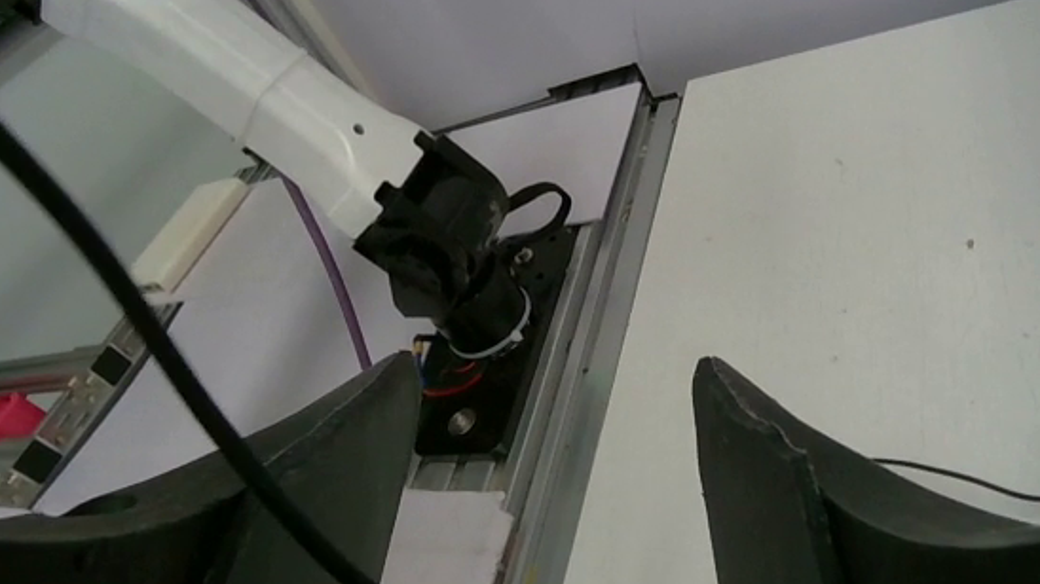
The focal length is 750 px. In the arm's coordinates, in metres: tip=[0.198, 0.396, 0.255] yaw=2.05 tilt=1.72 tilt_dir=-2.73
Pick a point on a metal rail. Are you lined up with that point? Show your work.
Metal rail: pixel (593, 302)
Where the gripper would land if lowered vertically: below the image
Offset right in the image ≈ -0.085 m
Offset up in the image ≈ 0.294 m
Image right, in the arm's axes = (cos(yaw), sin(yaw)) = (cos(2.05), sin(2.05)) = (-0.461, 0.887)
Image up, in the arm's axes = (-sin(yaw), cos(yaw)) = (-0.887, -0.461)
Move = offset right × image right + offset up × image up = -0.085 × (-0.461, 0.887) + 0.294 × (-0.887, -0.461) = (-0.222, -0.211) m
Goal = tip + move = (0.198, 0.396) + (-0.222, -0.211) = (-0.024, 0.185) m
Length of the move = √((-0.222)² + (-0.211)²) = 0.306 m
Lined up (within 0.02 m)? 0.306 ≥ 0.02, so no
